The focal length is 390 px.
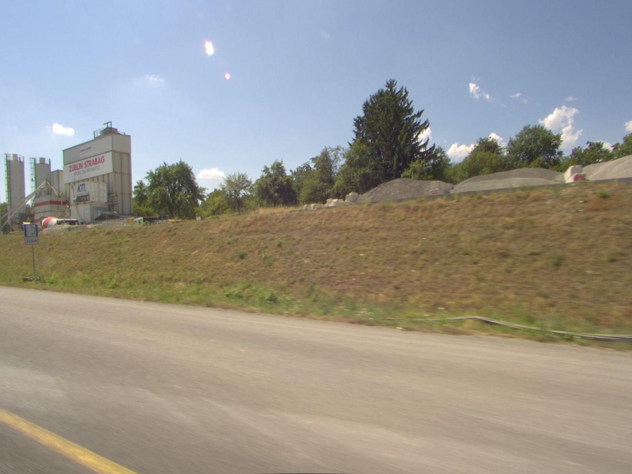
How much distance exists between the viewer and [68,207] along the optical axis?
200ft

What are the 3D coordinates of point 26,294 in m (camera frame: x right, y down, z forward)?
(-9.48, 1.82, 12.31)

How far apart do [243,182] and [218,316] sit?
185ft

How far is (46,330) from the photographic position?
23.2ft

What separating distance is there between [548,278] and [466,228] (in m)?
3.43

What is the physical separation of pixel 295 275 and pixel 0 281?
566 inches

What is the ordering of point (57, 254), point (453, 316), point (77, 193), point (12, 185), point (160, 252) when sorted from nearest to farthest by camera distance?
point (453, 316)
point (160, 252)
point (57, 254)
point (77, 193)
point (12, 185)

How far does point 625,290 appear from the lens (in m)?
9.16

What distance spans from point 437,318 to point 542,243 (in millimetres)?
4660

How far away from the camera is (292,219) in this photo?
17731 mm

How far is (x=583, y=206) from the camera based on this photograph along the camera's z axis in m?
12.2

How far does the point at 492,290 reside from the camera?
1022 cm

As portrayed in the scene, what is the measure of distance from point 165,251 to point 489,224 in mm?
14283

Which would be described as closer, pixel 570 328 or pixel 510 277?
pixel 570 328

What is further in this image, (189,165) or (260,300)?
(189,165)

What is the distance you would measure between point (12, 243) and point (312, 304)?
28.3 metres

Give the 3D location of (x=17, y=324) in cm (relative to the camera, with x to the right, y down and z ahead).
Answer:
(-593, 168, 747)

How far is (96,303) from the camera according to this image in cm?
1051

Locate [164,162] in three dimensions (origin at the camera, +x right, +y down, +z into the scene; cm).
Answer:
(-2582, -1217, 6558)

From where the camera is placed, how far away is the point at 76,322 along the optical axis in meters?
7.73

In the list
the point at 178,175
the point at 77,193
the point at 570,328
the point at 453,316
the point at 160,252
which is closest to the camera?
the point at 570,328

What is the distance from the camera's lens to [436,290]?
35.7 ft

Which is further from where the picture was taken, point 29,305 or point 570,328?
point 29,305
